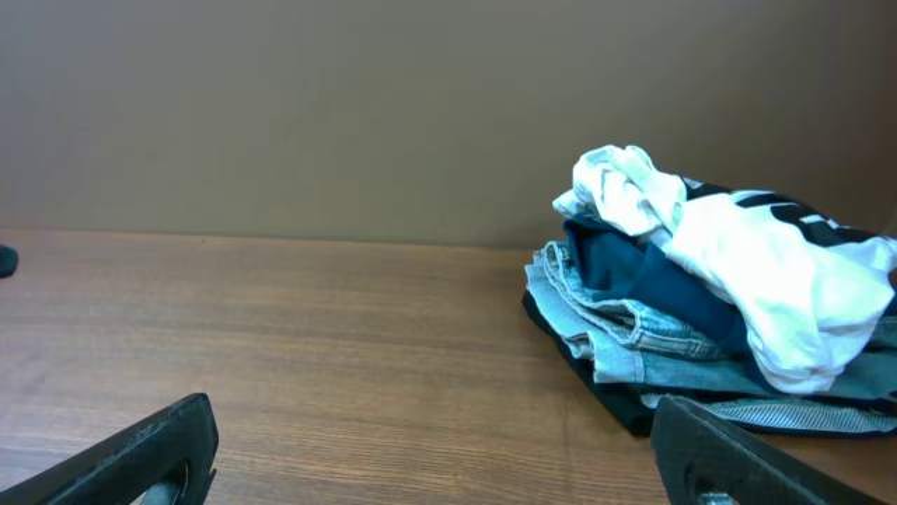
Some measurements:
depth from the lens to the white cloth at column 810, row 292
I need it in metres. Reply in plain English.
Approximately 0.287 meters.
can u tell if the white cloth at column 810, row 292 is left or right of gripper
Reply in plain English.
Right, that's it.
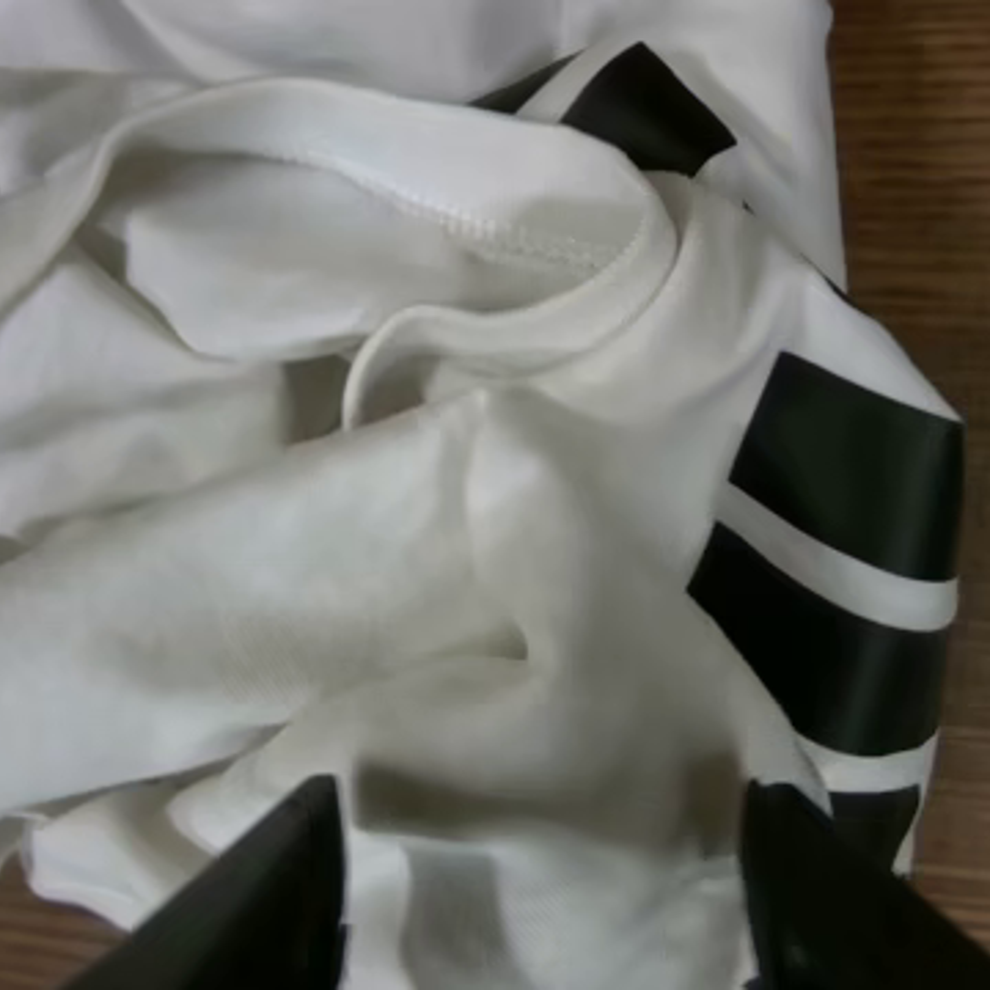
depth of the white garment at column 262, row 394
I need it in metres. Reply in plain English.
Approximately 0.136 meters.
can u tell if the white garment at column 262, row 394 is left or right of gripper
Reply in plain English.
Left, that's it.
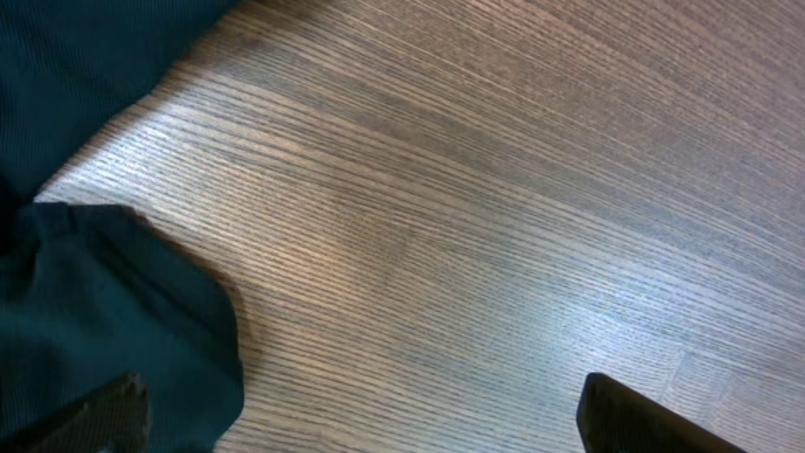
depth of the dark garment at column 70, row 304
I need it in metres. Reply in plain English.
Approximately 0.136 meters.
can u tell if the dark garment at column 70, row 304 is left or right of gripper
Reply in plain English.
Left, that's it.
